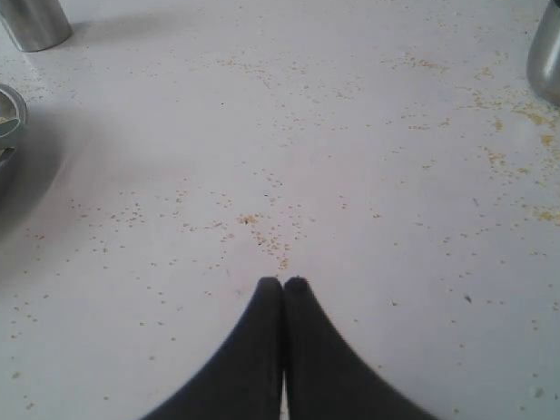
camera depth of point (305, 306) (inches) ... 3.9
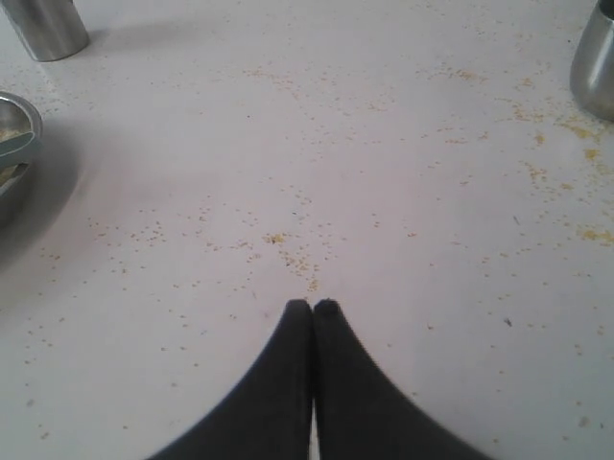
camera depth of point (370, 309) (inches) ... 10.1
